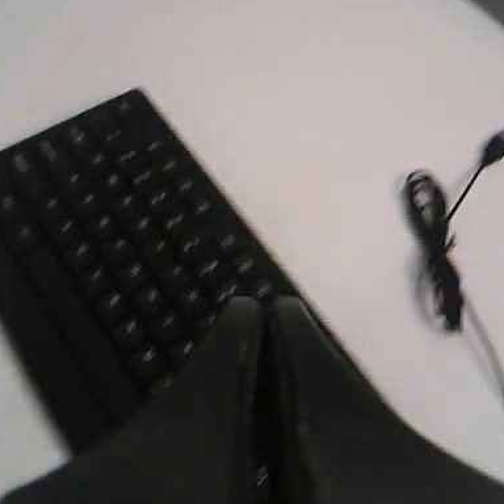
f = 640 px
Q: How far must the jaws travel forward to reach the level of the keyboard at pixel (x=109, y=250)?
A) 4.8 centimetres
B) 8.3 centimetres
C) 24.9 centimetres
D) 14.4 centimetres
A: C
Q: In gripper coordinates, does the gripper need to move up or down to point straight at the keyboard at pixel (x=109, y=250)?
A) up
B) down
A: B
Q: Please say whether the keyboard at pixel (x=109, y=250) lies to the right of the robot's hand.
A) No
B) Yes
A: A
